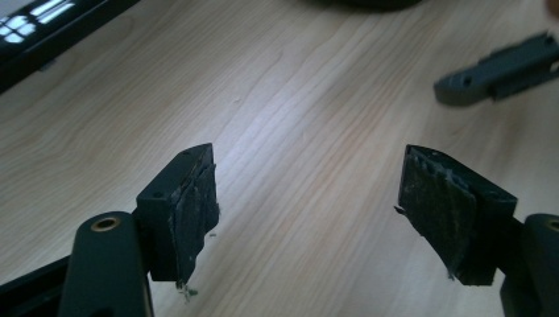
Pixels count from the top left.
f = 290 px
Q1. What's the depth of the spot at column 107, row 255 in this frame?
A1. 5.7 cm

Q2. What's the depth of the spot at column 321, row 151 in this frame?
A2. 18.2 cm

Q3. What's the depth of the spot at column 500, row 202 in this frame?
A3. 6.6 cm

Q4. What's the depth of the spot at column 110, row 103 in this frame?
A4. 16.7 cm

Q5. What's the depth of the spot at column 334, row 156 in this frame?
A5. 18.3 cm

